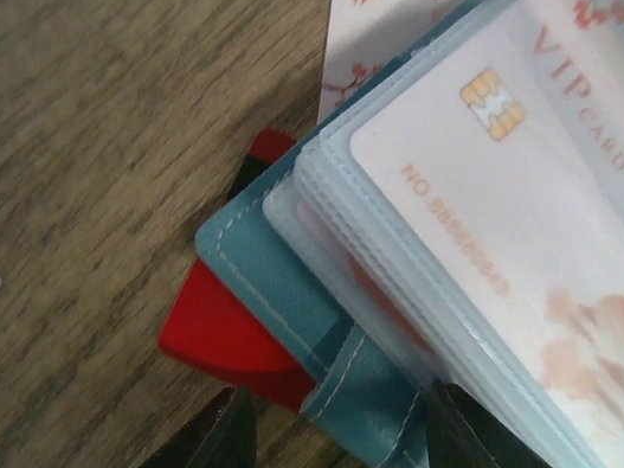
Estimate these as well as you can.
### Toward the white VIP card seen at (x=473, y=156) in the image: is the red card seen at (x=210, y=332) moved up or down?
up

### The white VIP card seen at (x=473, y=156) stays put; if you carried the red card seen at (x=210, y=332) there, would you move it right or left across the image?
right

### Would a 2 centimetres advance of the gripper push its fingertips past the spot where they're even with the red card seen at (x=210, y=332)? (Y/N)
Y

